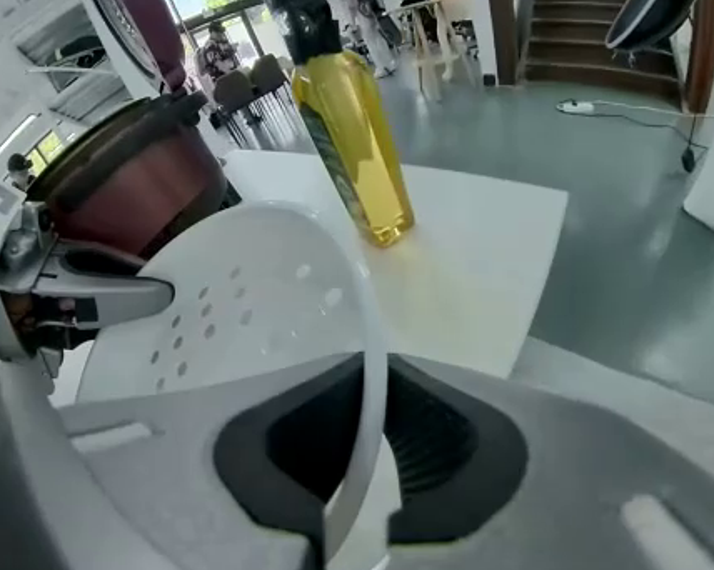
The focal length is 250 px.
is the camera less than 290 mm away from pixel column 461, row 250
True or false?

true

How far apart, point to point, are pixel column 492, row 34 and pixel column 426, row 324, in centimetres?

about 210.8 cm

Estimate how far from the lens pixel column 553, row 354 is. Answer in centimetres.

about 53.5 cm

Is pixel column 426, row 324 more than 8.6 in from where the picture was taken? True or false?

false

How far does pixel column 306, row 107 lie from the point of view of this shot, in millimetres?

about 120 mm

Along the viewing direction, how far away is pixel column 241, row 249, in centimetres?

about 17.2 cm

